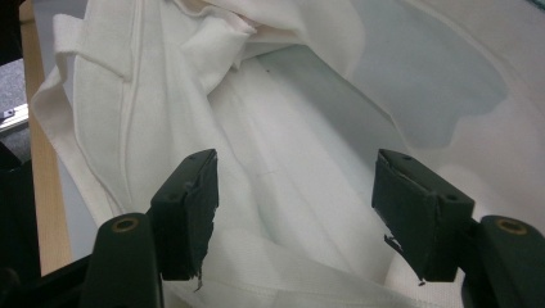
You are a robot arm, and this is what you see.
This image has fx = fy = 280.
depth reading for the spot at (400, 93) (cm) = 19.3
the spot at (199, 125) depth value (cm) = 18.8
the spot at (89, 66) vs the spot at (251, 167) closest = spot at (89, 66)
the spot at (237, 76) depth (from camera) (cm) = 25.9
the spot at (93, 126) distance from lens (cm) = 12.7
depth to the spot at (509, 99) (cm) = 12.8
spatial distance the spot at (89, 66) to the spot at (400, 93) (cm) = 18.9
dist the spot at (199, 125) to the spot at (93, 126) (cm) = 7.0
